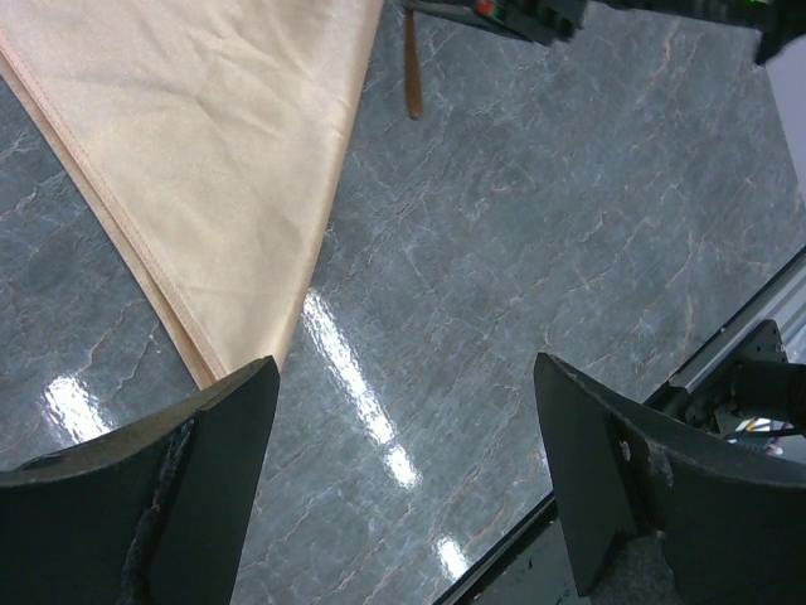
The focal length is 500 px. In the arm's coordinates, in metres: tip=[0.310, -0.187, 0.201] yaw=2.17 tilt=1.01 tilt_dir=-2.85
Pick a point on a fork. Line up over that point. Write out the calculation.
Fork: at (412, 69)
Going straight down, the gripper lands at: (277, 349)
Gap right in the image: about 0.096 m
Gap up in the image: about 0.207 m
Image right, in the arm's axes = (cos(yaw), sin(yaw)) = (cos(2.17), sin(2.17)) = (-0.564, 0.826)
Image up, in the arm's axes = (-sin(yaw), cos(yaw)) = (-0.826, -0.564)
Move = gap right * image right + gap up * image up = 0.096 * (-0.564, 0.826) + 0.207 * (-0.826, -0.564) = (-0.225, -0.037) m
New position = tip + move = (0.310, -0.187) + (-0.225, -0.037) = (0.085, -0.224) m
Length of the move = sqrt((-0.225)^2 + (-0.037)^2) = 0.228 m
Lined up before the move (within 0.02 m)? 0.228 >= 0.02, so no
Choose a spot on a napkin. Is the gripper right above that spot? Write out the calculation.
Napkin: at (214, 151)
Going straight down, the gripper lands at: (277, 349)
Gap right in the image: about -0.042 m
Gap up in the image: about 0.122 m
Image right, in the arm's axes = (cos(yaw), sin(yaw)) = (cos(2.17), sin(2.17)) = (-0.564, 0.826)
Image up, in the arm's axes = (-sin(yaw), cos(yaw)) = (-0.826, -0.564)
Move = gap right * image right + gap up * image up = -0.042 * (-0.564, 0.826) + 0.122 * (-0.826, -0.564) = (-0.077, -0.103) m
New position = tip + move = (0.310, -0.187) + (-0.077, -0.103) = (0.233, -0.290) m
Length of the move = sqrt((-0.077)^2 + (-0.103)^2) = 0.129 m
Lined up (within 0.02 m)? 0.129 >= 0.02, so no
